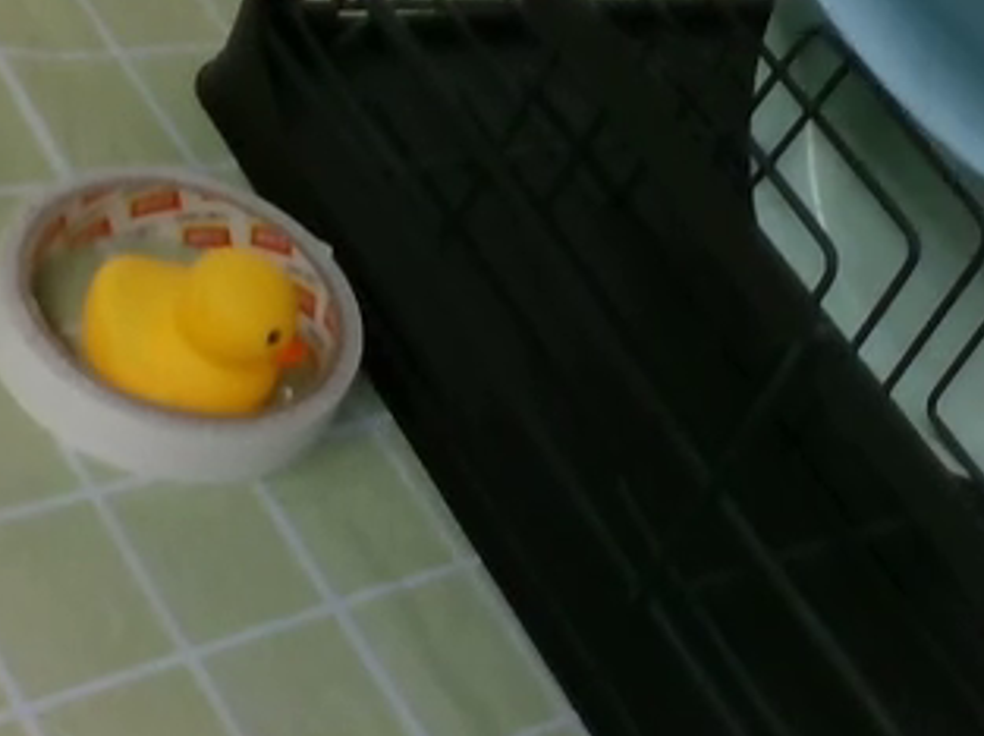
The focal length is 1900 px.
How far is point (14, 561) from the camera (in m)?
0.431
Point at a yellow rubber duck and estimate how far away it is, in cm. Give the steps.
Pixel: (193, 338)
Edges: (83, 331), (297, 331)
Apparent span = 297 - 83 = 214 px
Actual span ≈ 5.2 cm
Distance = focal length * actual span / apparent span = 1900 * 5.2 / 214 = 46.2 cm
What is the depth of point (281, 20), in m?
0.538
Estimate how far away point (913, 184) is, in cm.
55.9
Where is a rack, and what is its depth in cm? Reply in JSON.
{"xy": [976, 731], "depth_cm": 50.0}
